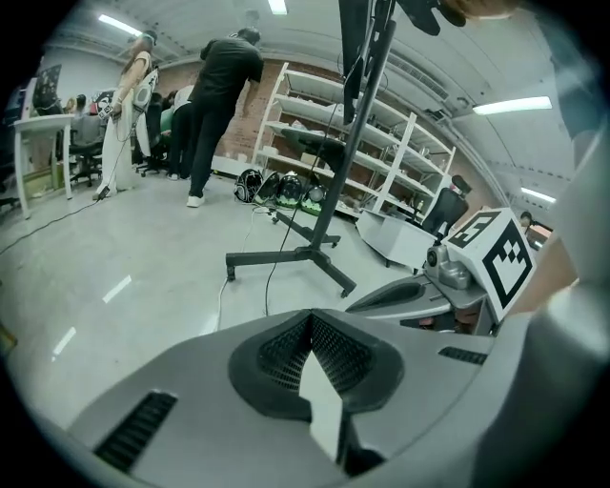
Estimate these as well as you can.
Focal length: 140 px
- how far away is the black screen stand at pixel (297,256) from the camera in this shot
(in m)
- 0.712 m
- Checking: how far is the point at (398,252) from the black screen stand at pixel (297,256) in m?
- 0.979 m
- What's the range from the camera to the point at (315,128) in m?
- 2.107 m
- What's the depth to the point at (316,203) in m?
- 1.833 m
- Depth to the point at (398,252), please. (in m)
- 1.160 m
